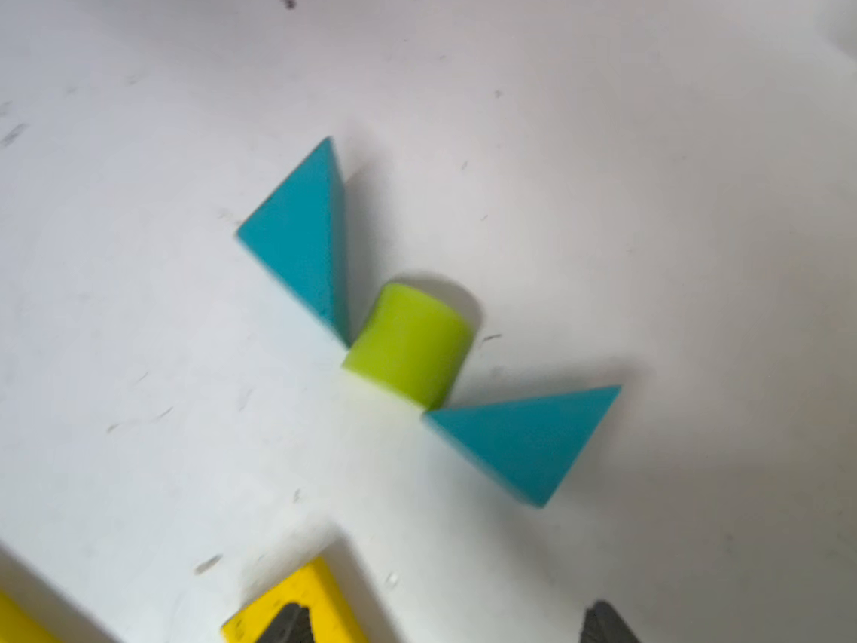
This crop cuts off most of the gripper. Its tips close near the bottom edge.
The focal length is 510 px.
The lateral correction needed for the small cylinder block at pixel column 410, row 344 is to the left.
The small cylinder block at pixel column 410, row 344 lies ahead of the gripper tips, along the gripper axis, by 75 millimetres.
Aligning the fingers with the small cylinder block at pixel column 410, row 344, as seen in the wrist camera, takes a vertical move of 19 millimetres up.
